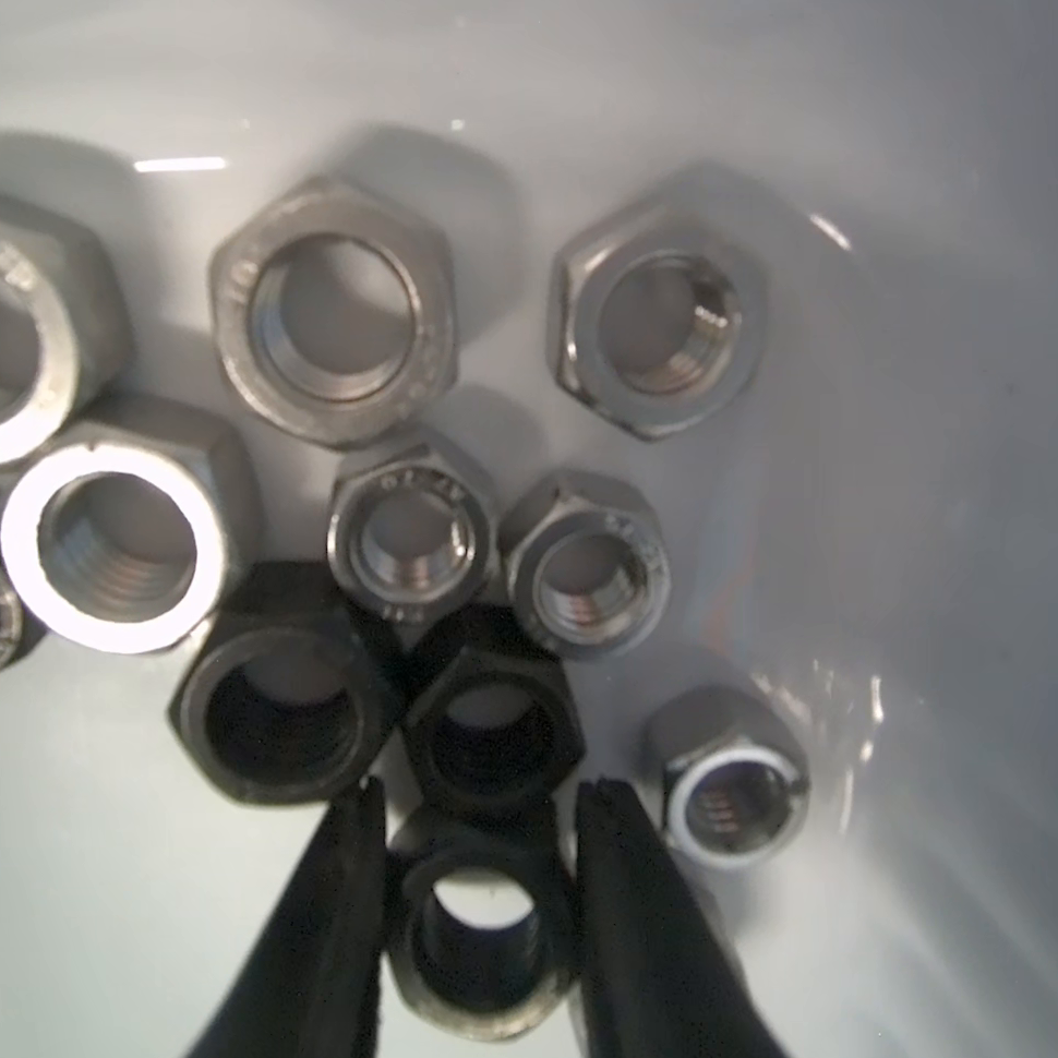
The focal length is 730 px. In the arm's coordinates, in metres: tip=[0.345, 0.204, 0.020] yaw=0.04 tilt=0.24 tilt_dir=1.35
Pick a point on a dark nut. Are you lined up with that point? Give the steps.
Dark nut: at (479, 1008)
Going straight down, the gripper lands at: (454, 858)
Offset right in the picture ≈ 0.002 m
Offset up in the picture ≈ -0.004 m
Picture right, in the arm's axes = (cos(yaw), sin(yaw)) = (cos(0.04), sin(0.04)) = (0.999, 0.040)
Picture up, in the arm's axes = (-sin(yaw), cos(yaw)) = (-0.040, 0.999)
Move = offset right × picture right + offset up × picture up = 0.002 × (0.999, 0.040) + (-0.004) × (-0.040, 0.999) = (0.002, -0.004) m
Target = tip + move = (0.345, 0.204) + (0.002, -0.004) = (0.347, 0.200) m
Distance to move = √(0.002² + (-0.004)²) = 0.004 m
Lined up (within 0.02 m)? 0.004 < 0.02, so yes
